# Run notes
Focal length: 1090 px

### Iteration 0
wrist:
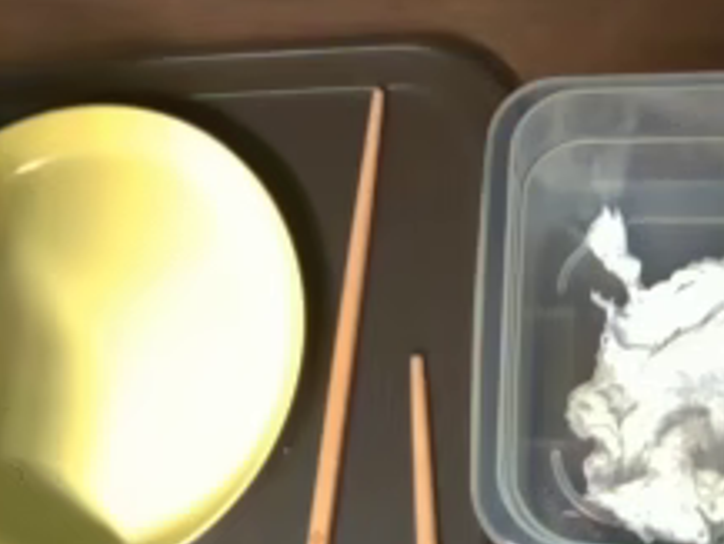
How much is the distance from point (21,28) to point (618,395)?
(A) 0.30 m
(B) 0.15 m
(A)
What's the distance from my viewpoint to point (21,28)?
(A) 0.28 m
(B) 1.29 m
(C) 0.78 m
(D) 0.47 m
(D)
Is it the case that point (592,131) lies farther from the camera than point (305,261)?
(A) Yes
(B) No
(B)
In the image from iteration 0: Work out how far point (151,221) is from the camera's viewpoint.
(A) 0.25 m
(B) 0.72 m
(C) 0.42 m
(C)

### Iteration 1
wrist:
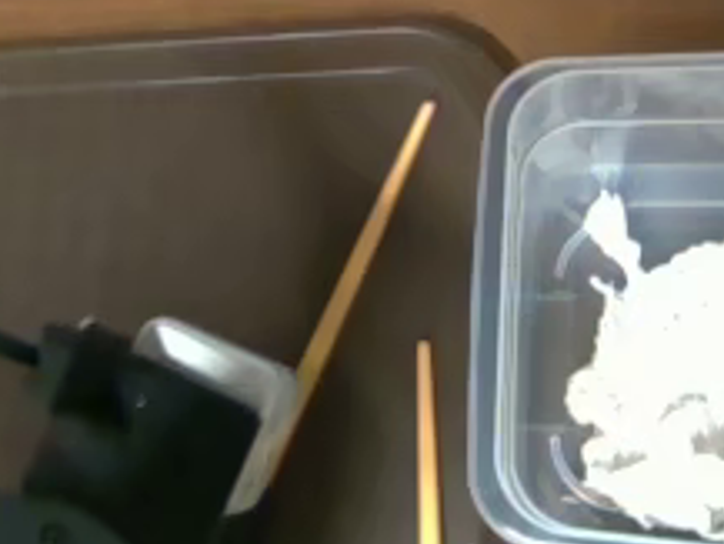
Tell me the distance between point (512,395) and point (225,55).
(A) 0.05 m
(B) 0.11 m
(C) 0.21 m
(C)
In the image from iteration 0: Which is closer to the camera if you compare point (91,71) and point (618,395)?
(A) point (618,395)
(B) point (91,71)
(A)
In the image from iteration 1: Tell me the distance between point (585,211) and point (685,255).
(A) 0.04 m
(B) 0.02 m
(A)
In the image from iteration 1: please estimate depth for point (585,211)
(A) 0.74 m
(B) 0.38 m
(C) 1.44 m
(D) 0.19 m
(B)
